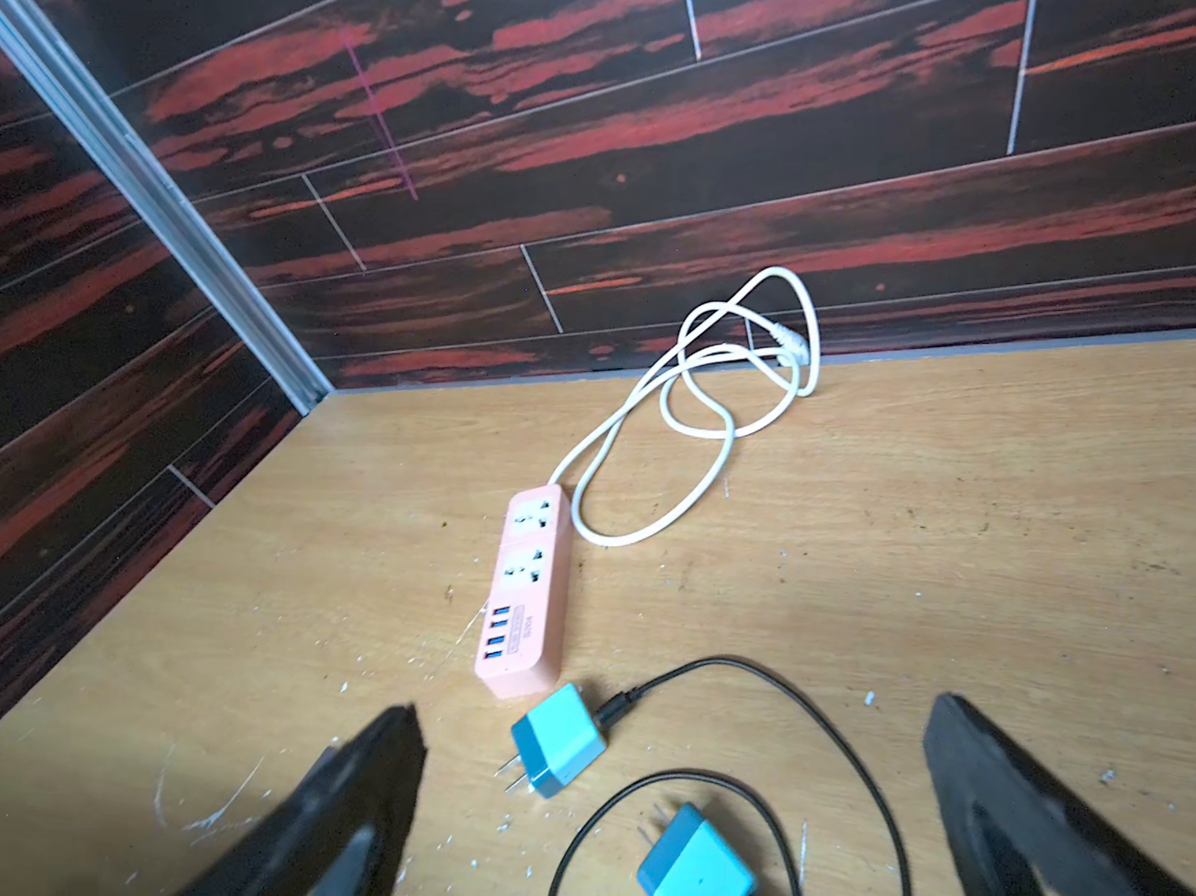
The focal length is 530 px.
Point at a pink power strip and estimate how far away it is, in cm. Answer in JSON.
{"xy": [518, 663], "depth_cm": 35.2}
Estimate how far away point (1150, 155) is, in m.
0.392
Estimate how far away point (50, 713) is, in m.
0.477
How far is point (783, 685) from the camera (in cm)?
32.3
